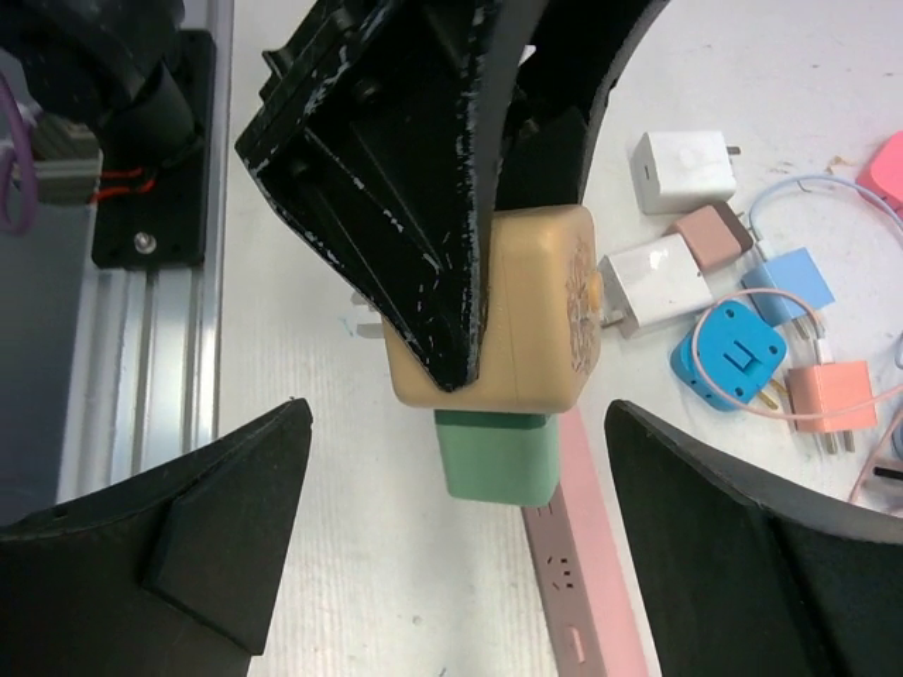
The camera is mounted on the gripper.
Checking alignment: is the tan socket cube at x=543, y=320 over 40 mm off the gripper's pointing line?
Nope
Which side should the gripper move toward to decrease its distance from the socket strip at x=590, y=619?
Right
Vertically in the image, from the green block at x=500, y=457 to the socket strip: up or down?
Down
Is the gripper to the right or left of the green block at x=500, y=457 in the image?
Left
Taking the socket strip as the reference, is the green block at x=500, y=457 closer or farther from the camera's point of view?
Closer
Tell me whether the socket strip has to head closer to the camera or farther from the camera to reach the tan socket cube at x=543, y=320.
Closer
